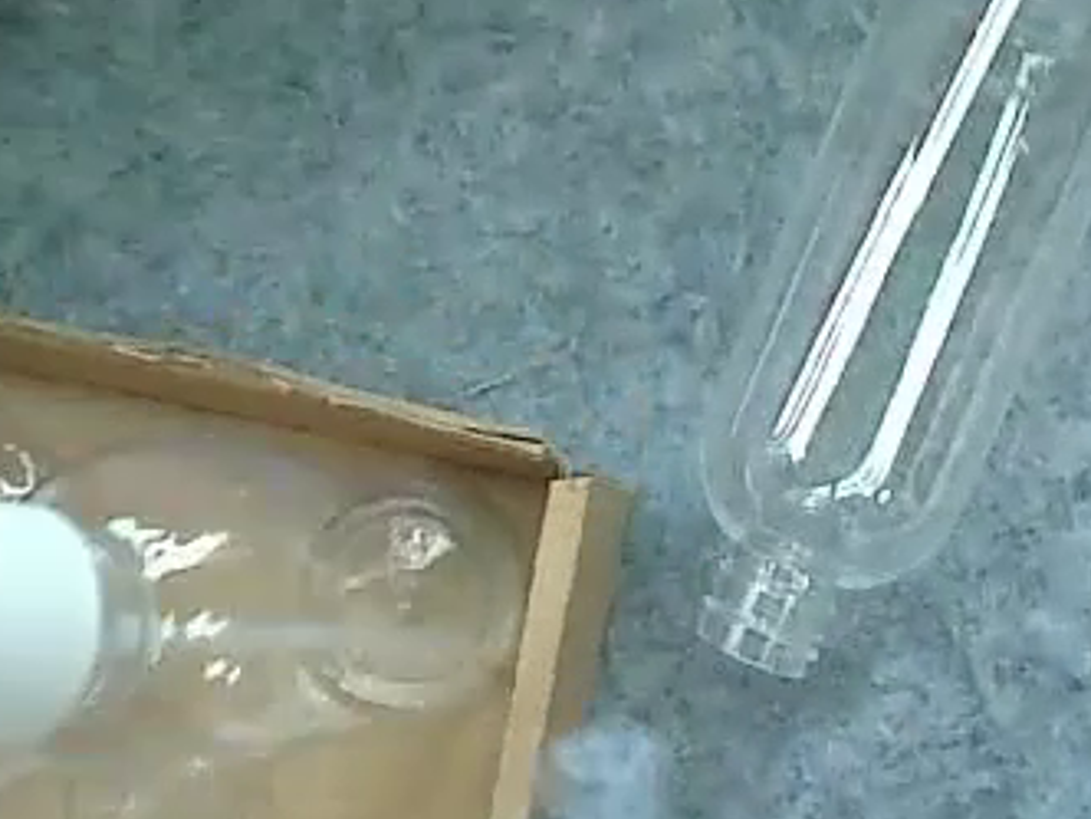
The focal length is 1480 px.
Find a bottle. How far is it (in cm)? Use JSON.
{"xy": [990, 100], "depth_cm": 23.9}
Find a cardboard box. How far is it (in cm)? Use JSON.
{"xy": [386, 810], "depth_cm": 25.3}
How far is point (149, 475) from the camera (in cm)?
25.8
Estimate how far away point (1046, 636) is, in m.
0.238
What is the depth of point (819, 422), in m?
0.243
